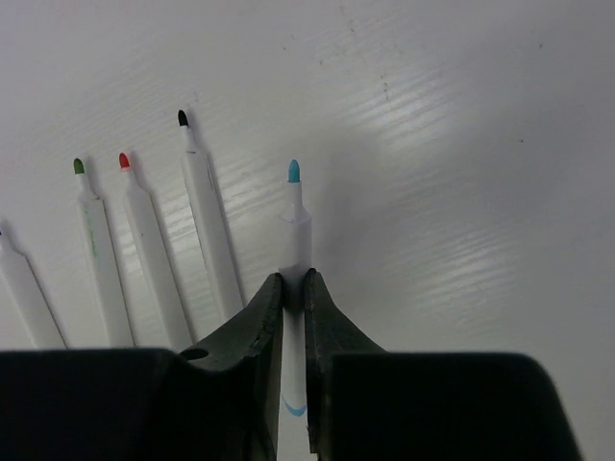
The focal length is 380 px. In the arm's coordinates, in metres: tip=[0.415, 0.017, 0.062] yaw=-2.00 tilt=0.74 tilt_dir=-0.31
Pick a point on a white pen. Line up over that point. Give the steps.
White pen: at (206, 206)
Going straight down, the gripper lands at: (297, 279)
Error right in the picture ≈ -0.046 m
Error up in the picture ≈ 0.028 m
Picture right, in the arm's axes = (cos(yaw), sin(yaw)) = (cos(-2.00), sin(-2.00)) = (-0.416, -0.909)
Picture up, in the arm's axes = (-sin(yaw), cos(yaw)) = (0.909, -0.416)
Move = error right · picture right + error up · picture up = -0.046 · (-0.416, -0.909) + 0.028 · (0.909, -0.416) = (0.045, 0.030) m
Target = tip + move = (0.415, 0.017) + (0.045, 0.030) = (0.460, 0.047) m
Distance to move = √(0.045² + 0.030²) = 0.054 m
Lined up already (within 0.02 m)? 0.054 ≥ 0.02, so no
